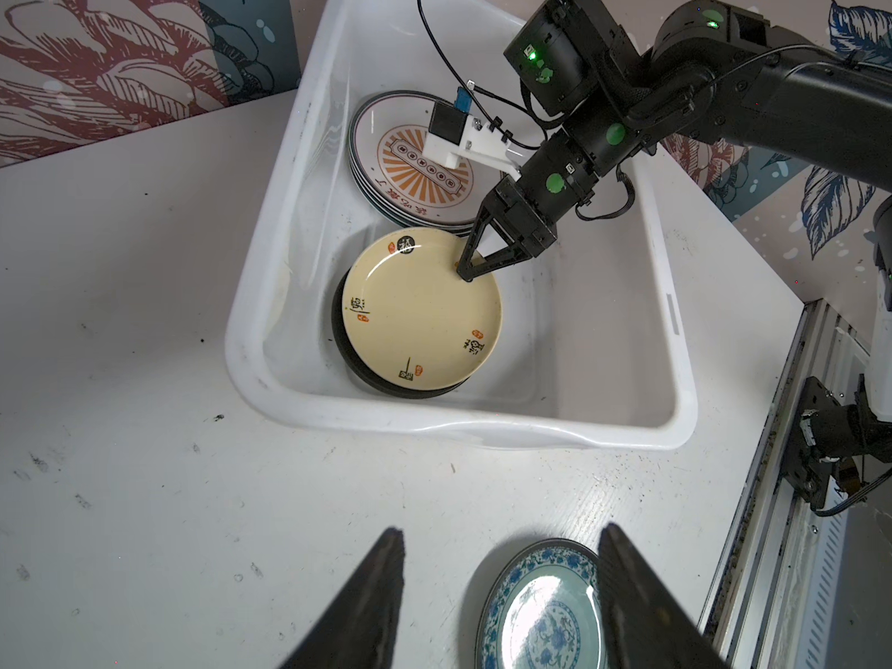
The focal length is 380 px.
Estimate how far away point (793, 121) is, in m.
0.249
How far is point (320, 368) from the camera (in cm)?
32.8
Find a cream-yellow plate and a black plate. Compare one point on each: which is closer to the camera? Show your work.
Cream-yellow plate: at (413, 312), depth: about 37.7 cm
Black plate: at (339, 342), depth: about 32.9 cm
Depths: 32.9 < 37.7
Answer: black plate
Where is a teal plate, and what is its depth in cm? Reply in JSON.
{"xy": [543, 614], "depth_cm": 33.1}
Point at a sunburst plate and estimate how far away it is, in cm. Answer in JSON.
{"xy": [398, 167], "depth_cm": 42.1}
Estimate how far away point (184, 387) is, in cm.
29.3
